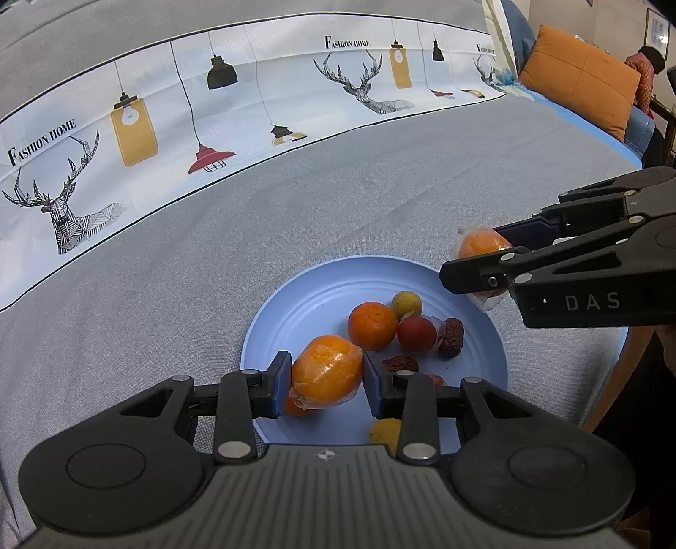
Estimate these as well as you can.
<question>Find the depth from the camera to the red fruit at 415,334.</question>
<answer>22.4 cm</answer>
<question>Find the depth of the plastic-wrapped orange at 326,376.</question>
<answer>13.8 cm</answer>
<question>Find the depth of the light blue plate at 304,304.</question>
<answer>26.4 cm</answer>
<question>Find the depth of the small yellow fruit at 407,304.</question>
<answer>24.7 cm</answer>
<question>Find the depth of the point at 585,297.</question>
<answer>7.6 cm</answer>
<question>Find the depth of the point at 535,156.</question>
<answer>48.6 cm</answer>
